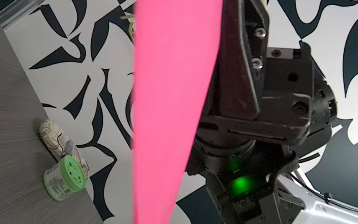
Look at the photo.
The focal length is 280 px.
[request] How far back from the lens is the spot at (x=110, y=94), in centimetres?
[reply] 74 centimetres
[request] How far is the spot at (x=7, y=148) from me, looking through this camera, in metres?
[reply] 0.45 metres
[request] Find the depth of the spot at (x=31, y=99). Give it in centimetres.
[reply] 63 centimetres
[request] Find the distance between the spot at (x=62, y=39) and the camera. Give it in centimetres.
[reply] 74 centimetres
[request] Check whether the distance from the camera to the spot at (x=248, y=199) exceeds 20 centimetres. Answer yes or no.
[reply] Yes
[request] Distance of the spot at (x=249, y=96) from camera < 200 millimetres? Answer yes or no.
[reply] Yes
